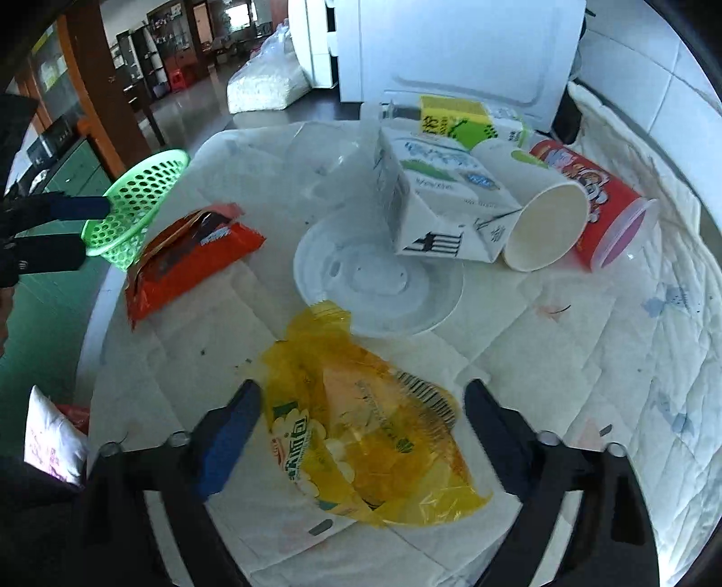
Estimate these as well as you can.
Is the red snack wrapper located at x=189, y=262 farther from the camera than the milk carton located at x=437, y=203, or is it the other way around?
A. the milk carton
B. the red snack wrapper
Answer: B
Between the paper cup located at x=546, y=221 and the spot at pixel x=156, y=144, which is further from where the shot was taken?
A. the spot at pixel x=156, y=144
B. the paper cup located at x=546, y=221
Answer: A
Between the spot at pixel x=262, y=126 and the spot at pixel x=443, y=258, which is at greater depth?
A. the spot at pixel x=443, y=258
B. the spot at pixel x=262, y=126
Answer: B
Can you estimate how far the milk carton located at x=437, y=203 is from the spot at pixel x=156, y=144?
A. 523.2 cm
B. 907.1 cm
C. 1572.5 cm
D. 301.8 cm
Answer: D
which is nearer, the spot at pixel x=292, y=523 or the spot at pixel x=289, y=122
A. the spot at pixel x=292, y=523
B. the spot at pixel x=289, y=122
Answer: A
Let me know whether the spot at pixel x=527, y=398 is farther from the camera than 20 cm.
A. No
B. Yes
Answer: A
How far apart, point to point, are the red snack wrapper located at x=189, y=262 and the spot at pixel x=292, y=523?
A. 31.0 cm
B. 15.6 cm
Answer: B
